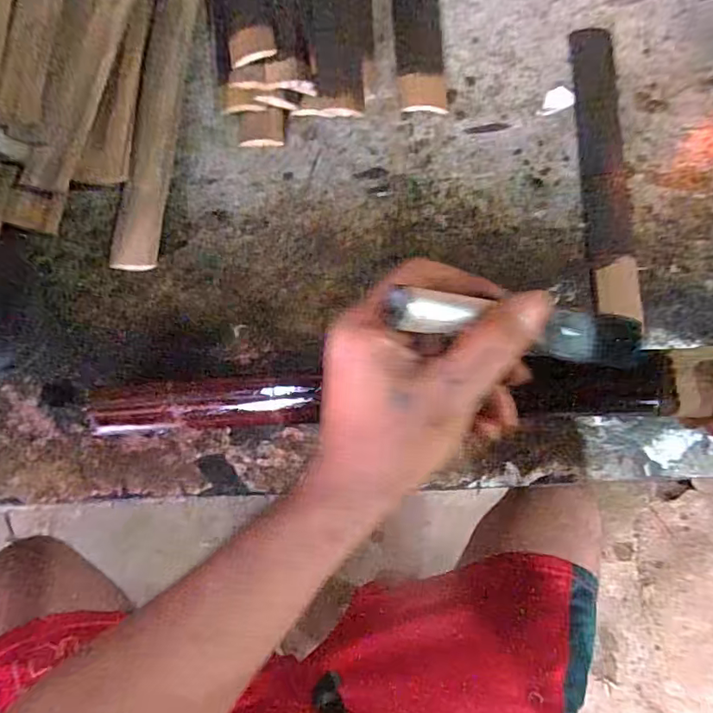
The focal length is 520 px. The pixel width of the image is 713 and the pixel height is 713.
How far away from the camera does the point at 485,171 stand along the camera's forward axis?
511mm

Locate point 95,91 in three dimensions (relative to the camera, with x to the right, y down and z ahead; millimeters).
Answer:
(-221, -219, 475)

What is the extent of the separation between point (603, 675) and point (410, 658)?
0.624 metres

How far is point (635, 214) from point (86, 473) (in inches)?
21.10

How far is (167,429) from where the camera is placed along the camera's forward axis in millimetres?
420

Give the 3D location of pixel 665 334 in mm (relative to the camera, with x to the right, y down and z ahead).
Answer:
(278, -16, 466)

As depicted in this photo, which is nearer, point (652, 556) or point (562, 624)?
point (562, 624)

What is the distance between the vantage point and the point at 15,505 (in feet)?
1.311

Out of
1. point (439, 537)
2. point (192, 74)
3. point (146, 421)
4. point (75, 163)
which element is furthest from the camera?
point (439, 537)

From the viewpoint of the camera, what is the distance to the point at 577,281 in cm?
48.1

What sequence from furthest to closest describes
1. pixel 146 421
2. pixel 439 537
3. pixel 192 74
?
pixel 439 537
pixel 192 74
pixel 146 421

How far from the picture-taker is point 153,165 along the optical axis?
0.485 metres

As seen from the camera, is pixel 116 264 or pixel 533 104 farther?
pixel 533 104

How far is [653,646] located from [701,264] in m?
0.735

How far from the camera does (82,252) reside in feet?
1.499

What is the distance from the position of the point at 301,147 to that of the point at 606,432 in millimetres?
379

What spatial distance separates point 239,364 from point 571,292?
304 millimetres

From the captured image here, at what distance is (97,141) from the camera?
0.472 m

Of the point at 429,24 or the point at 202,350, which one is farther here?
the point at 429,24

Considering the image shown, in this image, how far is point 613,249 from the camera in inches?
19.28

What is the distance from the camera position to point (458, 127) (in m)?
0.528

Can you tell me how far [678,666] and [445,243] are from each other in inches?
34.51

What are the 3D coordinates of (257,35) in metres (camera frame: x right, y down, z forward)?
(-0.087, -0.278, 0.501)
